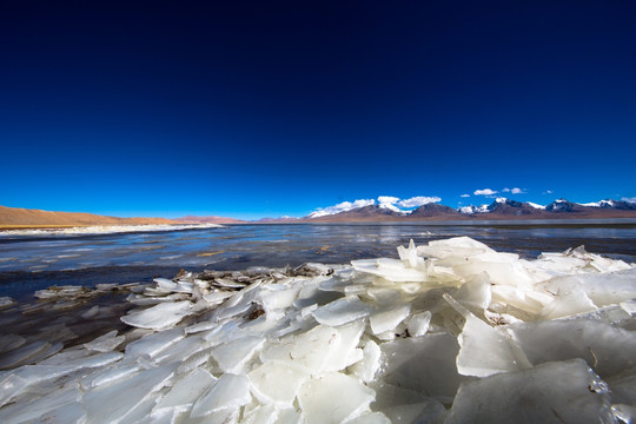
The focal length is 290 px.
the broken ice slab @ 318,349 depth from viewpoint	33.0 in.
